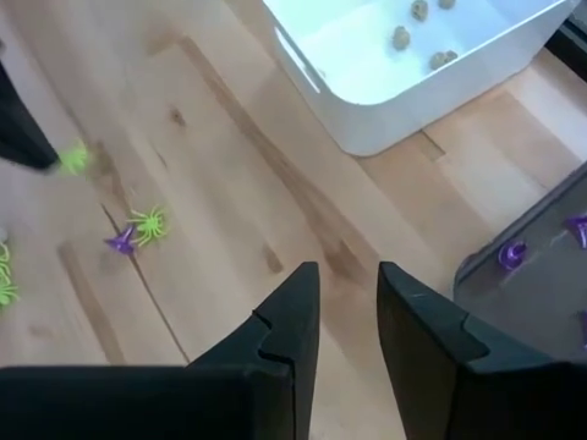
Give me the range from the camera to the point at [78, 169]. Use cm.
About 31.9 cm.

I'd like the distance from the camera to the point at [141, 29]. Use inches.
About 14.1 in.

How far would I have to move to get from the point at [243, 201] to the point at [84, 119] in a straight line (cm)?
About 15.6 cm.

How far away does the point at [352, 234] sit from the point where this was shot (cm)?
About 27.5 cm.

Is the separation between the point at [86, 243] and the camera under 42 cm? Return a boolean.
True

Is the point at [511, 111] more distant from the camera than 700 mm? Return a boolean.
False

